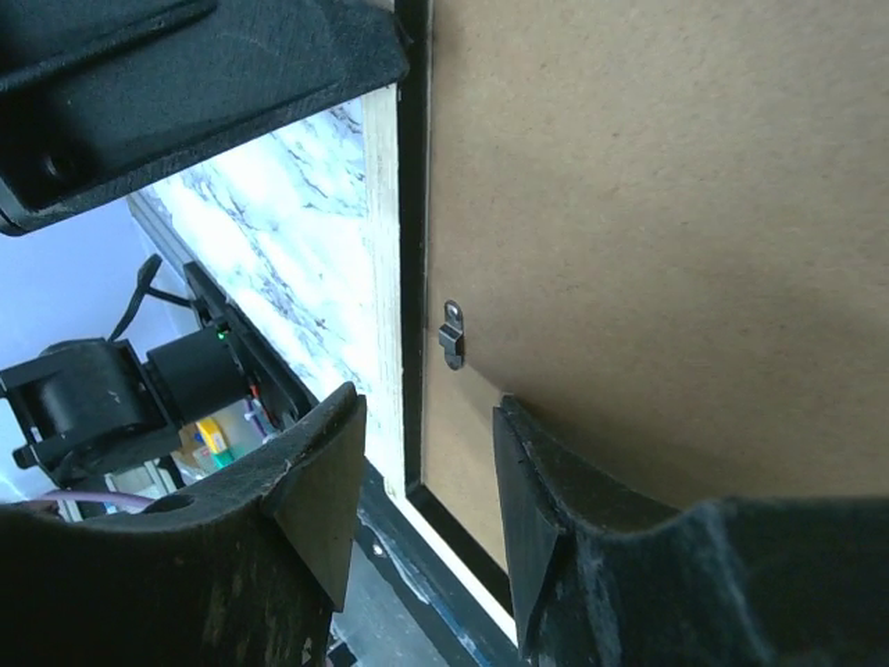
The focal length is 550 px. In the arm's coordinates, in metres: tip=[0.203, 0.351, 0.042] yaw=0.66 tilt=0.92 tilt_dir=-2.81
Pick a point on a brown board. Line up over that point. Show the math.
Brown board: pixel (659, 191)
Where the gripper would land: (500, 369)
Offset right in the image ≈ 0.039 m
Offset up in the image ≈ 0.066 m
Image right, in the arm's axes = (cos(yaw), sin(yaw)) = (cos(0.66), sin(0.66)) = (0.790, 0.613)
Image up, in the arm's axes = (-sin(yaw), cos(yaw)) = (-0.613, 0.790)
Move = offset right · image right + offset up · image up = 0.039 · (0.790, 0.613) + 0.066 · (-0.613, 0.790) = (-0.010, 0.076) m
Target = tip + move = (0.203, 0.351) + (-0.010, 0.076) = (0.193, 0.427) m
Distance to move = √((-0.010)² + 0.076²) = 0.077 m
Already lined up (within 0.02 m)? 0.077 ≥ 0.02, so no
